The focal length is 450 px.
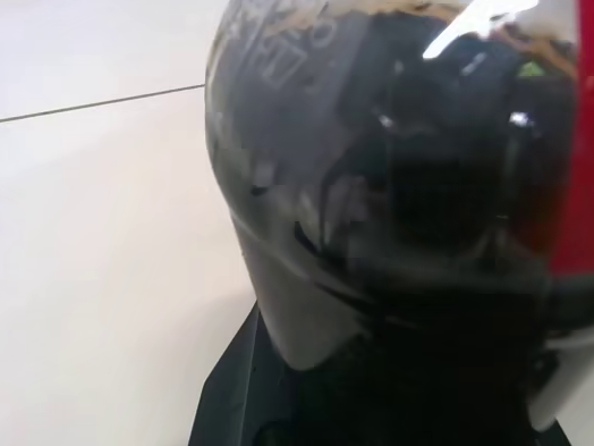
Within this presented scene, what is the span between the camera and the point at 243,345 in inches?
2.80

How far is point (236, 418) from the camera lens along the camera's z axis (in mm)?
60

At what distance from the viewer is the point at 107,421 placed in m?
0.119

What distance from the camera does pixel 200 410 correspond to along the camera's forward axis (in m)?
0.062

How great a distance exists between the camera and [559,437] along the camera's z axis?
0.212ft
